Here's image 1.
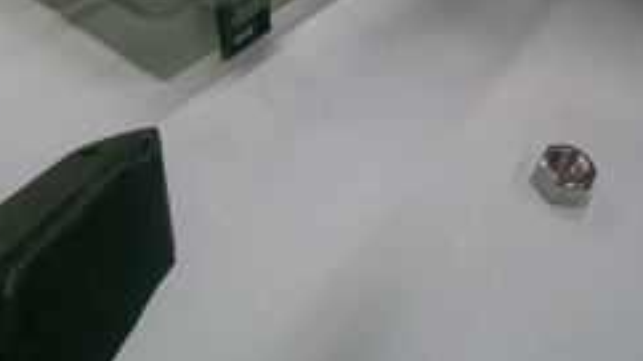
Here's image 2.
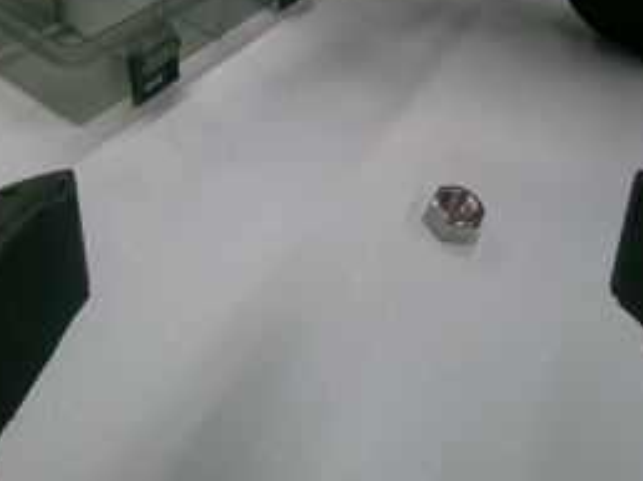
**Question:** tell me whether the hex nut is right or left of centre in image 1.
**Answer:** Right

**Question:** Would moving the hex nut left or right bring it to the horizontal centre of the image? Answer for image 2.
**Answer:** Left

